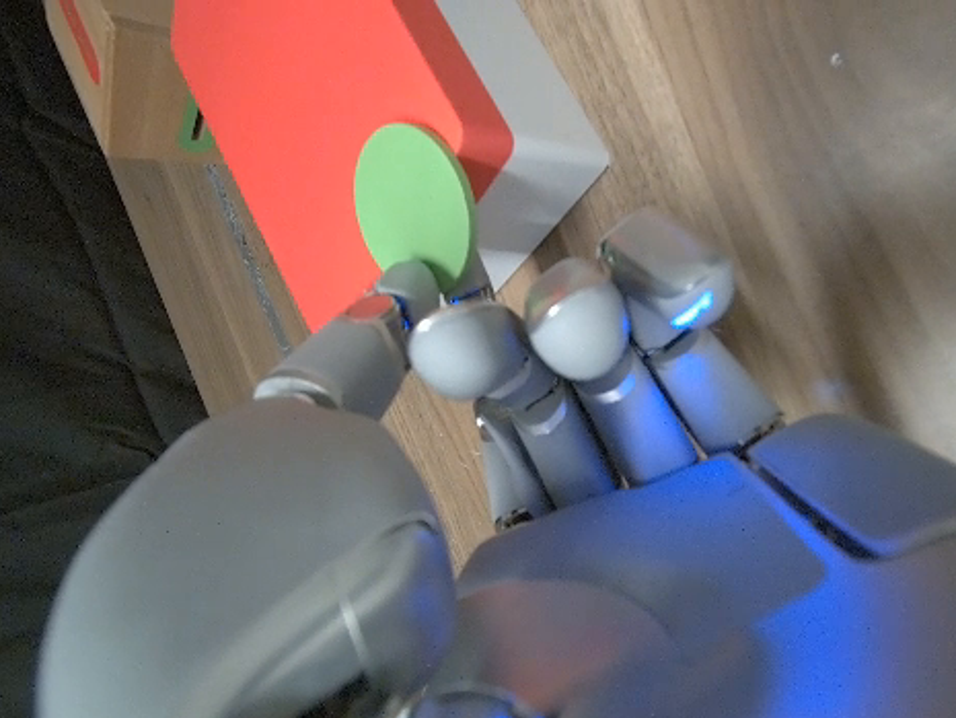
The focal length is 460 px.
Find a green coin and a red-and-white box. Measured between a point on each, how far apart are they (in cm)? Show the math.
Green coin: pixel (412, 196), depth ~ 12.3 cm
Red-and-white box: pixel (315, 124), depth ~ 16.5 cm
Gap in the image plane ~ 6.1 cm
Depth gap = 16.5 - 12.3 = 4.2 cm
Total distance = sqrt(gap in the image plane**2 + depth gap**2) = sqrt(6.1**2 + 4.2**2) = 7.4 cm
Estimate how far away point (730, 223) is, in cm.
15.9
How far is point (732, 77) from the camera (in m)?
0.149
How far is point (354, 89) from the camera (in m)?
0.148
